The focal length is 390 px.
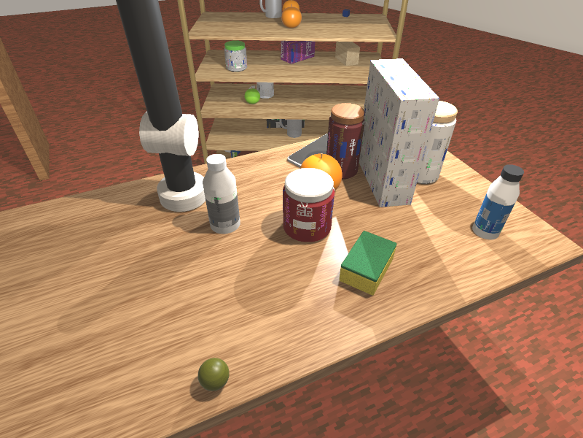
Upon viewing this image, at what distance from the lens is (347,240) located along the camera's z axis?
2.248 ft

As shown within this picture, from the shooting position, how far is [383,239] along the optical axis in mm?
634

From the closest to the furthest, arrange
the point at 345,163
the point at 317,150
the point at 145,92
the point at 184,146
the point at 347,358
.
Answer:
the point at 347,358, the point at 145,92, the point at 184,146, the point at 345,163, the point at 317,150

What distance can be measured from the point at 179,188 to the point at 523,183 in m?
1.689

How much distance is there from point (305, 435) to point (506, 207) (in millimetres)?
749

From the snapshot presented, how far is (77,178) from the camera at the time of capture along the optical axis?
183.1 centimetres

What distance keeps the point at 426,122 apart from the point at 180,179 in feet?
1.423

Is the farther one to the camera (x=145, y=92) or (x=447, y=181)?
(x=447, y=181)

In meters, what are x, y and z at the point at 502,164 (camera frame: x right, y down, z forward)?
(1.036, -0.267, 1.938)

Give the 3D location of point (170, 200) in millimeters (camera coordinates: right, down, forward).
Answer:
(-219, -34, 717)

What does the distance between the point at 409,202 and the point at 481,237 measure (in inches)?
5.47

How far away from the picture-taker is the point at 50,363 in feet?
1.682

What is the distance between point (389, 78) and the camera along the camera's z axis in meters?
0.669

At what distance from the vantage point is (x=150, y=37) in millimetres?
544

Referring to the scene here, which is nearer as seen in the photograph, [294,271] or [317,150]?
[294,271]

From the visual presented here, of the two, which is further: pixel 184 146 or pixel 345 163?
pixel 345 163

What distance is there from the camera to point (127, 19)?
0.526m

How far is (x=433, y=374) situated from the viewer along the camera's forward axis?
1.135 meters

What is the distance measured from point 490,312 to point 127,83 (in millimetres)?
2506

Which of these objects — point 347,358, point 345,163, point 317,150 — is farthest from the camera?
point 317,150

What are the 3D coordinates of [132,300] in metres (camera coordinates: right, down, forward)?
(-0.236, 0.121, 0.588)

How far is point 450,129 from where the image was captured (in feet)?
2.382

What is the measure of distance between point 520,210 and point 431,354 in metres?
0.603
